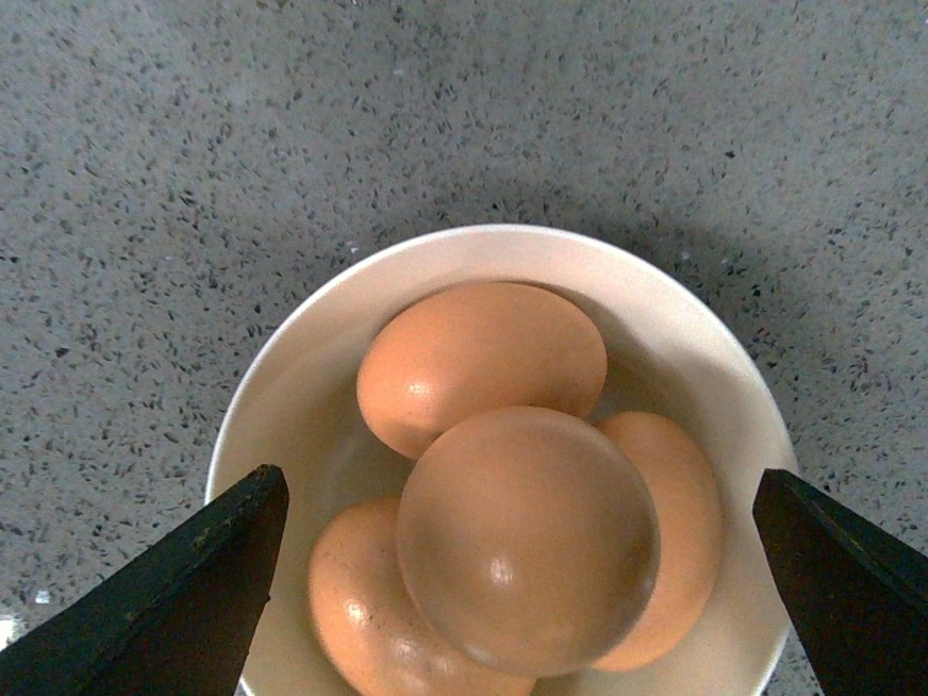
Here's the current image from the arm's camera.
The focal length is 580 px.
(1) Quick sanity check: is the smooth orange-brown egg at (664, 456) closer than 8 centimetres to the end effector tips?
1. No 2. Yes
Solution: 2.
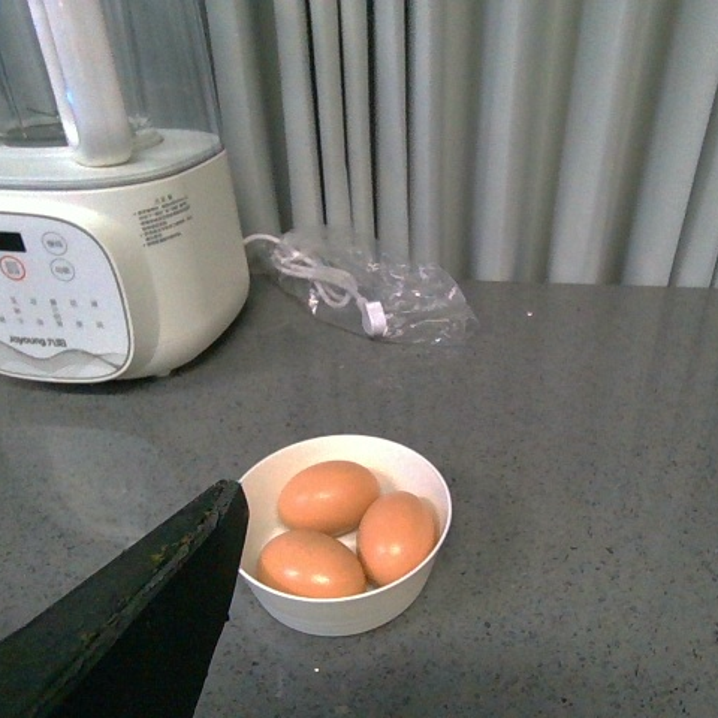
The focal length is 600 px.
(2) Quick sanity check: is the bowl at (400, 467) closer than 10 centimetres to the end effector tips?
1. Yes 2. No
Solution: 2.
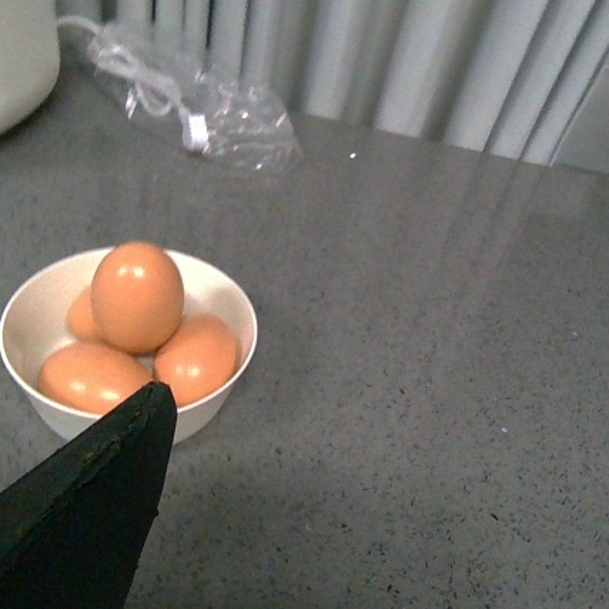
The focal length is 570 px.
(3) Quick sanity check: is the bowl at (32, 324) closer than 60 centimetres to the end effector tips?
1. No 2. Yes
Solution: 2.
